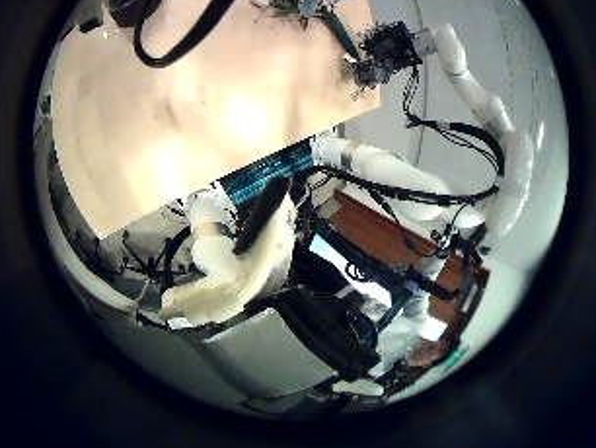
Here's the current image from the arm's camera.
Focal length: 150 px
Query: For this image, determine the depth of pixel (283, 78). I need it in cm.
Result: approximately 23.5 centimeters
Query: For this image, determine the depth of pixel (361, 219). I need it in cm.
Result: approximately 166.6 centimeters
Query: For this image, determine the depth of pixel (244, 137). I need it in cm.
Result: approximately 29.4 centimeters
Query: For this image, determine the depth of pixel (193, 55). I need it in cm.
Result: approximately 11.1 centimeters
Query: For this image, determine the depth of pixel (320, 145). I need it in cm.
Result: approximately 47.6 centimeters
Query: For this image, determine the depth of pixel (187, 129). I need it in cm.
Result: approximately 21.7 centimeters
